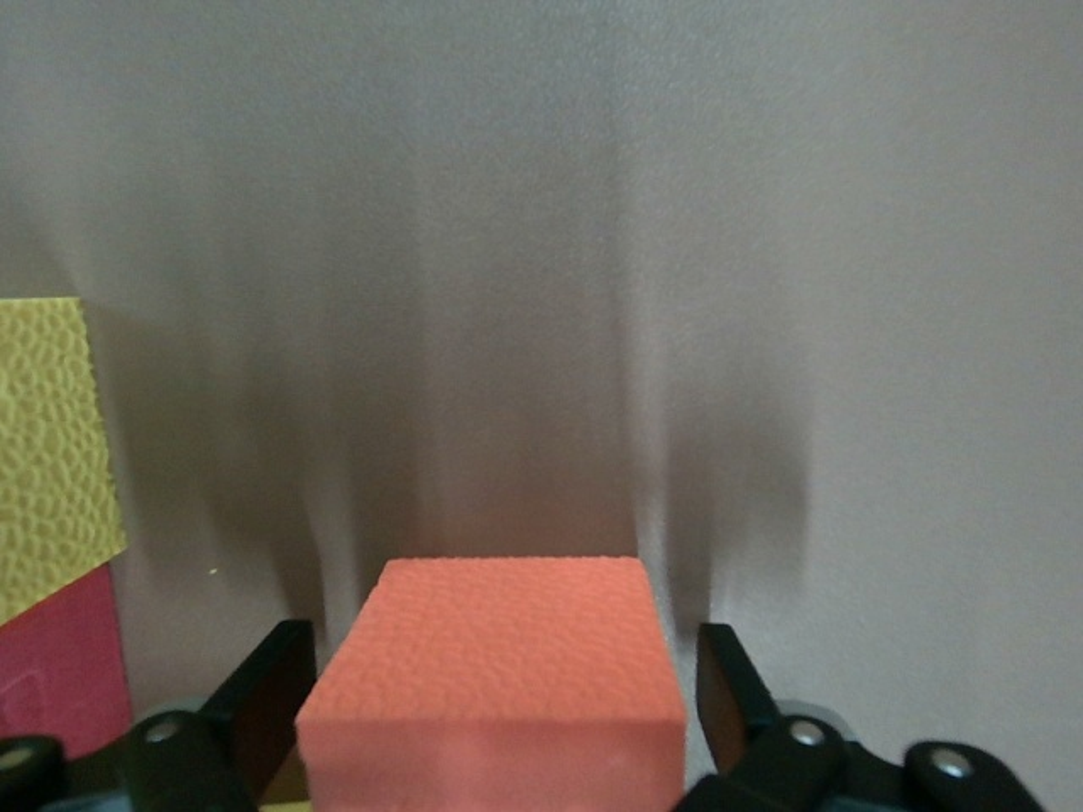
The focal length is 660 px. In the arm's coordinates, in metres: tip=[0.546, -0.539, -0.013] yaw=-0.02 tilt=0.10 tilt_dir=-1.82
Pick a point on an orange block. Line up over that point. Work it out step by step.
Orange block: pixel (500, 679)
Where the gripper would land: (505, 661)
Gap right in the image ≈ 0.004 m
Gap up in the image ≈ 0.029 m (measured parallel to the ground, though from here the point appears below the landing spot)
Image right, in the arm's axes = (cos(yaw), sin(yaw)) = (cos(-0.02), sin(-0.02)) = (1.000, -0.020)
Image up, in the arm's axes = (-sin(yaw), cos(yaw)) = (0.020, 1.000)
Move = gap right × image right + gap up × image up = 0.004 × (1.000, -0.020) + 0.029 × (0.020, 1.000) = (0.005, 0.029) m
Target = tip + move = (0.546, -0.539) + (0.005, 0.029) = (0.551, -0.510) m
Length of the move = √(0.005² + 0.029²) = 0.029 m
Lined up before moving (within 0.02 m)? 0.029 ≥ 0.02, so no
